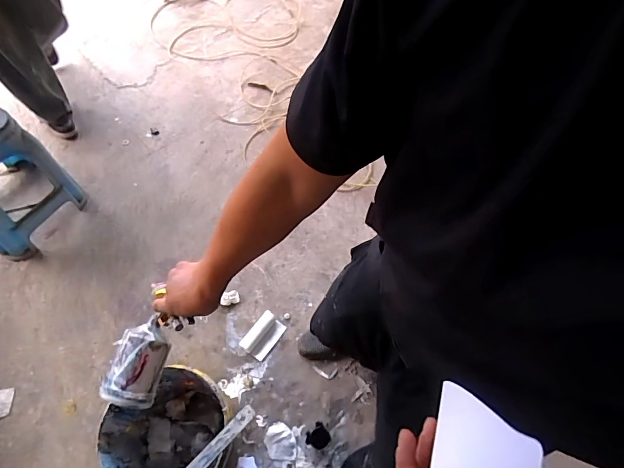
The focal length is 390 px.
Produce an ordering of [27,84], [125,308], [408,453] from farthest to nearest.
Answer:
[27,84], [125,308], [408,453]

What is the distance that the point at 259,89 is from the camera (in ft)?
6.393

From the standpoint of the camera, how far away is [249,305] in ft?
4.753

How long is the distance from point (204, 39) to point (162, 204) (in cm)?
104.7

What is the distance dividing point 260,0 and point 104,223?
1.707 metres

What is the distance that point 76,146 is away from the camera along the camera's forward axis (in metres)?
1.660

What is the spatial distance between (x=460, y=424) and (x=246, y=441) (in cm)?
112.1

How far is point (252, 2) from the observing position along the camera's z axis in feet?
7.802

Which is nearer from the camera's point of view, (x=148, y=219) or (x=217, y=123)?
(x=148, y=219)

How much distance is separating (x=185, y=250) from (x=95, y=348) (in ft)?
1.512

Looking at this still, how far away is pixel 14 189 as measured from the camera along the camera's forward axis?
5.137 feet

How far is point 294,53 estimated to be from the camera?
2120mm

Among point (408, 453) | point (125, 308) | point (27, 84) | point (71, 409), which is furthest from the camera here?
point (27, 84)

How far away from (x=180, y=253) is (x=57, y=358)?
545 mm

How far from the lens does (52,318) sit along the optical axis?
1351 mm

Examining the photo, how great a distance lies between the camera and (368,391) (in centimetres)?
135.9

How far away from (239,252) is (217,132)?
1413 millimetres

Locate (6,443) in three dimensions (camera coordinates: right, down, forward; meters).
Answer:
(-0.957, 0.657, 1.159)

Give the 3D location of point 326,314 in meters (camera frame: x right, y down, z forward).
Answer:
(0.029, 0.178, 0.873)

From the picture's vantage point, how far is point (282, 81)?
1997 mm

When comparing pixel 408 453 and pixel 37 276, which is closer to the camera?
pixel 408 453

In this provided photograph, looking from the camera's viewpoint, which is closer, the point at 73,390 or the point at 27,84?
the point at 73,390

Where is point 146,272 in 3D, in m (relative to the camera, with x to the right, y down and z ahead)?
(-0.629, 0.145, 1.443)
